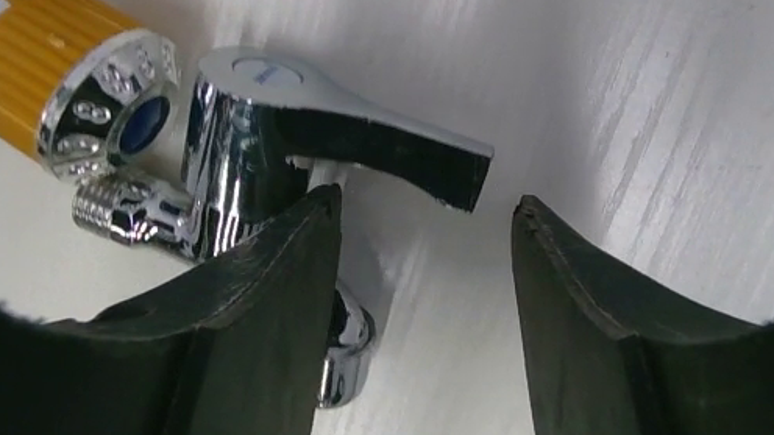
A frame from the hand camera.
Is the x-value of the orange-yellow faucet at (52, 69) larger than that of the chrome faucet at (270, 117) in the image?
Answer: no
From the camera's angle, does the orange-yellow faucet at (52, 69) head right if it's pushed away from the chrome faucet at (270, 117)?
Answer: no
